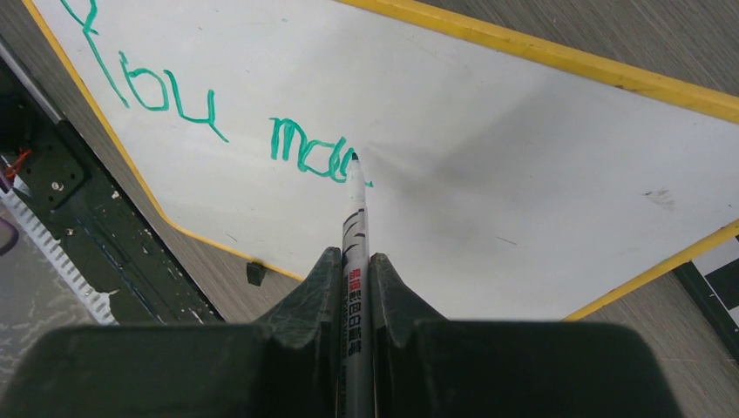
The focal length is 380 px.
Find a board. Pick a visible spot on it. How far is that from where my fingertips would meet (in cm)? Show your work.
Where the fingertips would meet: at (356, 259), depth ≈ 14.9 cm
Board: at (552, 178), depth ≈ 16.2 cm
Ahead = object depth − fingertip depth = 16.2 − 14.9 = 1.3 cm
Right of the fingertips ≈ 8.5 cm
Down from the fingertips ≈ -3.3 cm
Distance = √(ahead² + right² + down²) = √(1.3² + 8.5² + (-3.3)²) = 9.2 cm
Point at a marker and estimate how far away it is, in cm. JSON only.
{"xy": [355, 374], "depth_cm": 9.3}
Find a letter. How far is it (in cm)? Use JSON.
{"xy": [132, 74], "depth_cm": 20.9}
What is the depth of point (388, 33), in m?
0.136
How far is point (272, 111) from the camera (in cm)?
19.2
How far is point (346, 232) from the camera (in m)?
0.144
